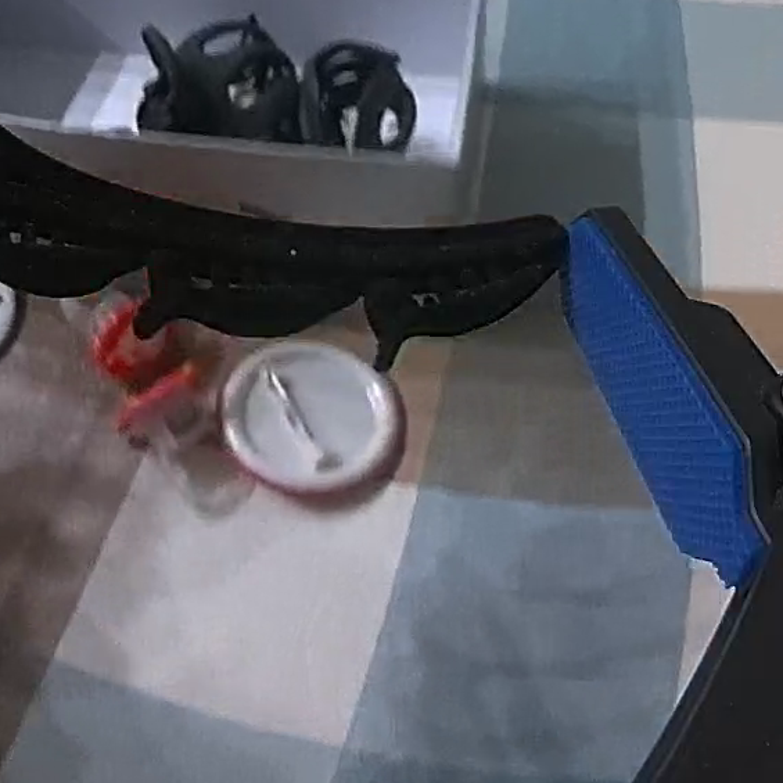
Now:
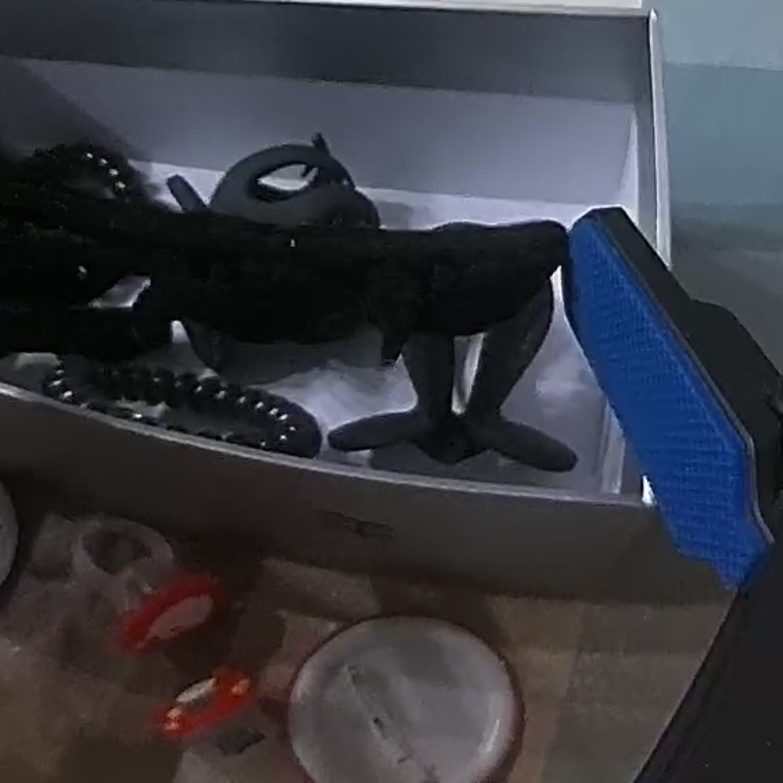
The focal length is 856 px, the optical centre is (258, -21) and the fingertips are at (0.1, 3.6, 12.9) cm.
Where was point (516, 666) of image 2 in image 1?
[397, 387]
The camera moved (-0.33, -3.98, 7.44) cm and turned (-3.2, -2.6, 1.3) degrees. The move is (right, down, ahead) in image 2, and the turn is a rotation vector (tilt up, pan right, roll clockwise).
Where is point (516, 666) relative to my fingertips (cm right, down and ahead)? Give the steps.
Same point in image 1: (397, 387)
Lens distortion: too large to triangulate
Depth ≈ 11.3 cm
Right of the camera ≈ 4.7 cm
Down from the camera ≈ 12.5 cm
Offset = (right, down, depth) − fingertips = (4.7, 12.5, 11.3) − (0.1, 3.6, 12.9) = (4.6, 8.9, -1.6) cm
Between the fingers? no
